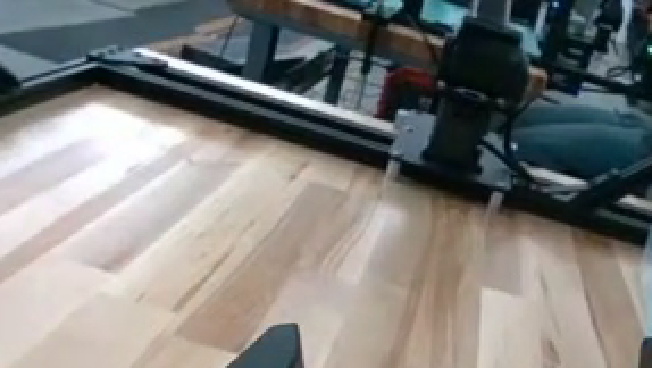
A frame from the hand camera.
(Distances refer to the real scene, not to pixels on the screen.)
Going straight from the spot at pixel (107, 221) to the spot at pixel (589, 264) covers 405 millimetres.
In camera coordinates, the spot at pixel (382, 321) has a depth of 476 millimetres.
The vector from the spot at pixel (323, 232) to the spot at pixel (62, 10) has a length of 4148 millimetres.
The straight-line distance between the spot at pixel (191, 307) and the spot at pixel (382, 321) is 119 millimetres.
